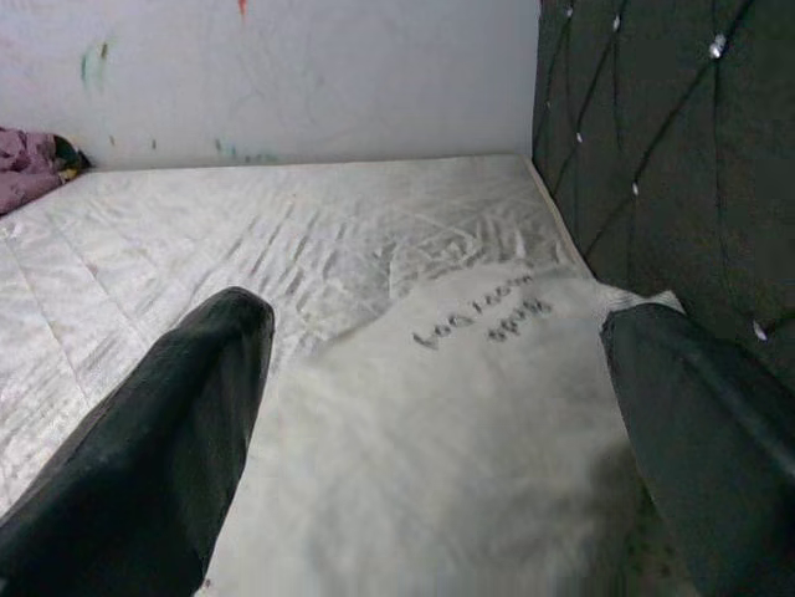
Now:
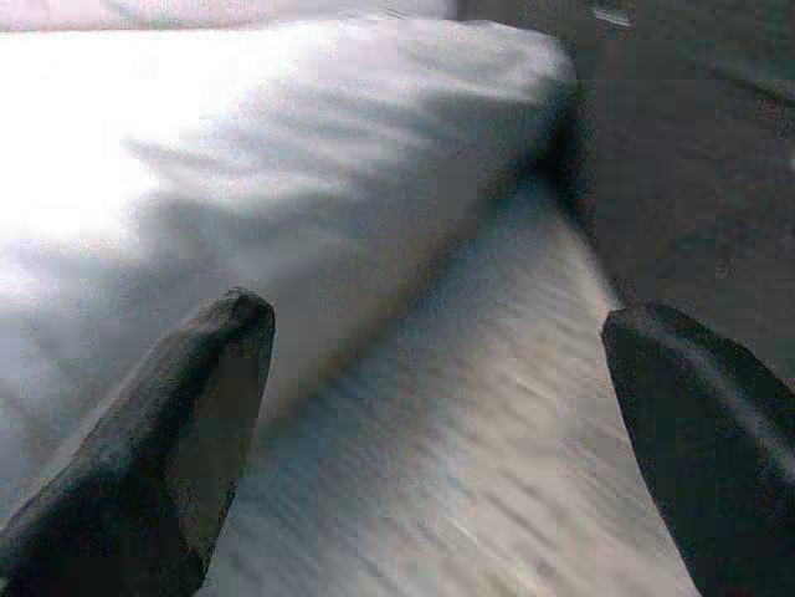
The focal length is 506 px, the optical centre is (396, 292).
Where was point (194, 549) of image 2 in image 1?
on the gripper
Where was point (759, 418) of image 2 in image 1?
on the gripper
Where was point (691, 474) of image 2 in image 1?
on the gripper
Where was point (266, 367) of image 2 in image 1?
on the gripper
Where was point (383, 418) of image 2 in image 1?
out of view
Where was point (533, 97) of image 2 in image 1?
hidden
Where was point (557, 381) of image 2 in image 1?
out of view
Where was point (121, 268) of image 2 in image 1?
out of view
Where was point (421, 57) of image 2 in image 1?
[581, 397]
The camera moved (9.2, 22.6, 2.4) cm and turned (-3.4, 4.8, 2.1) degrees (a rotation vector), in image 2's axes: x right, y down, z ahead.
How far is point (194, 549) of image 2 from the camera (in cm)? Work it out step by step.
Same point in image 1: it moves with the camera, so can't triangulate
Estimated depth ≈ 6.9 cm
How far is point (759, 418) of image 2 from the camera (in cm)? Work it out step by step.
Same point in image 1: it moves with the camera, so can't triangulate
Estimated depth ≈ 6.2 cm
